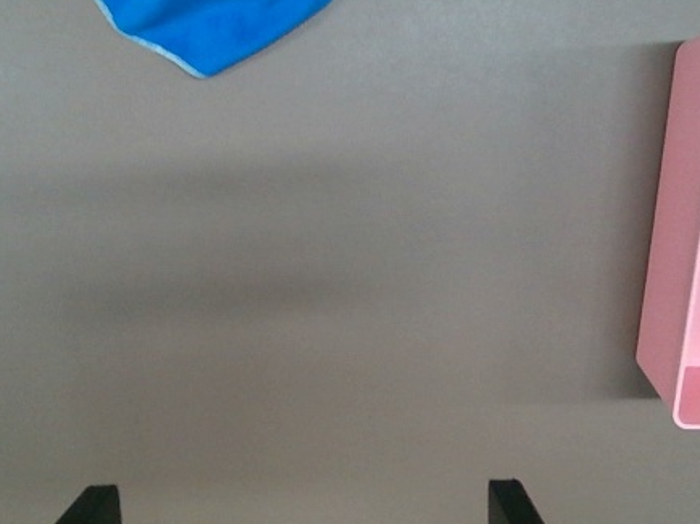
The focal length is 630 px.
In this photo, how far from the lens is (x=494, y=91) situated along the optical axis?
538mm

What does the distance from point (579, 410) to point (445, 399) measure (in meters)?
0.134

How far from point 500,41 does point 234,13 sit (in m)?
0.226

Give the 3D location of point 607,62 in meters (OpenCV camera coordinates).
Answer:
(0.218, -0.170, 0.527)

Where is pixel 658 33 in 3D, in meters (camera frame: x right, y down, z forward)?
(0.258, -0.192, 0.519)

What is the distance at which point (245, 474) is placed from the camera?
654mm

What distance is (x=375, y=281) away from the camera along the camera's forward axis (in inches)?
23.24

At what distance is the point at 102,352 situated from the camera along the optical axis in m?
0.622

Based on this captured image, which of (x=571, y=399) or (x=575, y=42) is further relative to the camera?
(x=571, y=399)

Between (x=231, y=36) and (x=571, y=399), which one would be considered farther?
(x=571, y=399)

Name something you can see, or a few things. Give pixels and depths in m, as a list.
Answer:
- pink bin (660, 229): 0.550 m

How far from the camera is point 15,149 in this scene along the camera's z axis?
1.865ft

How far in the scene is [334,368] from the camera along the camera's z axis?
0.617 meters

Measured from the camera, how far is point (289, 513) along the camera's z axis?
0.666 metres

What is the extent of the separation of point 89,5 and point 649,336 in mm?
578

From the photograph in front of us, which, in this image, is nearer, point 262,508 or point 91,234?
point 91,234

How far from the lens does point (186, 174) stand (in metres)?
0.569

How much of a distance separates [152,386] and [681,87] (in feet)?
1.829
